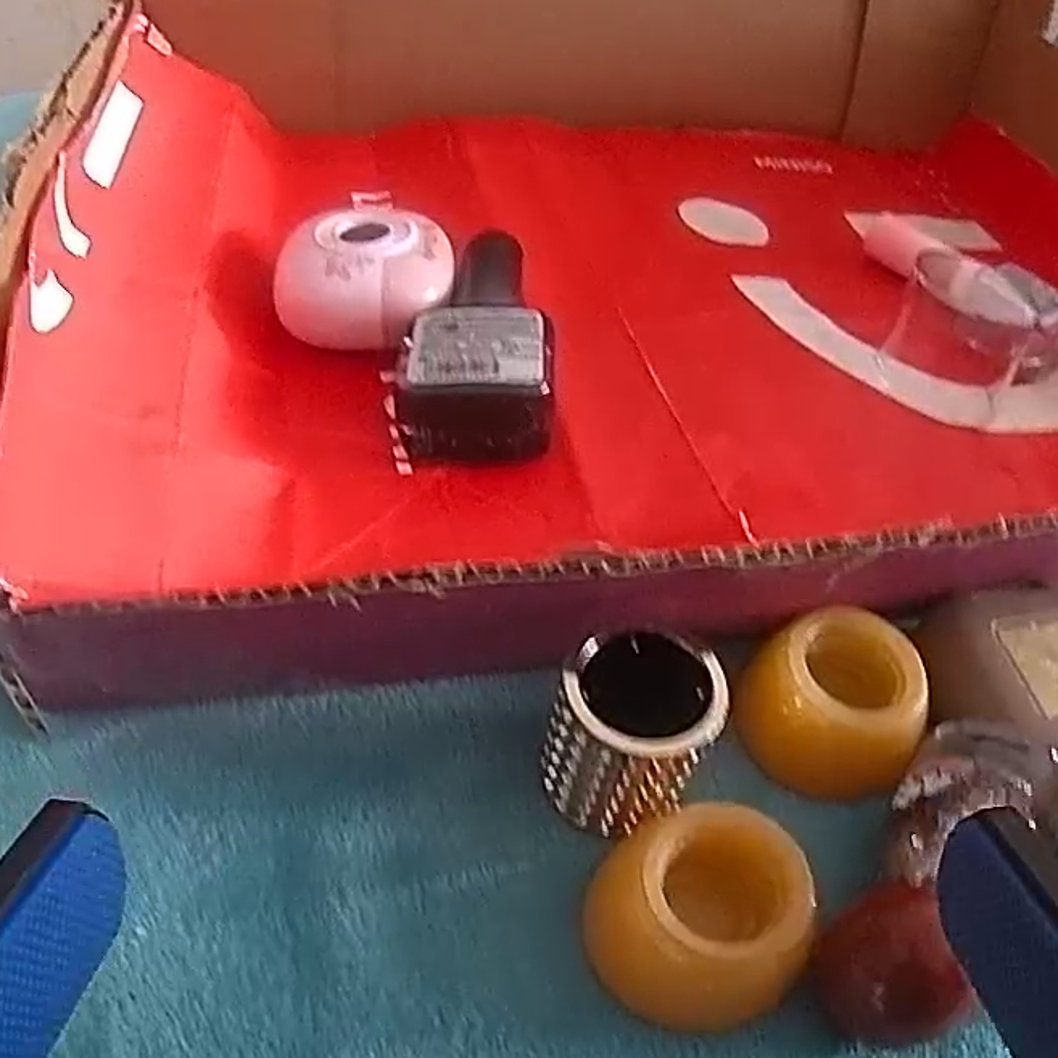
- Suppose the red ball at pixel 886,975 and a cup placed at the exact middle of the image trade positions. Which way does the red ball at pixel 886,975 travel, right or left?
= left
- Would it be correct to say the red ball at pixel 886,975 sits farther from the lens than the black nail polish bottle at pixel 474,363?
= no
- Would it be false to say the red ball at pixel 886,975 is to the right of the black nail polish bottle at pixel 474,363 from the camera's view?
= no
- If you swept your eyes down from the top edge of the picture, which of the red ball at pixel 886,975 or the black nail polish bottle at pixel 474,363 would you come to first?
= the black nail polish bottle
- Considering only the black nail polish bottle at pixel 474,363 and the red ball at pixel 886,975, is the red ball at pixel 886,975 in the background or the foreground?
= the foreground
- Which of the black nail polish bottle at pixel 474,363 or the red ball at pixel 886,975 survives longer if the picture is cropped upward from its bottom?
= the black nail polish bottle
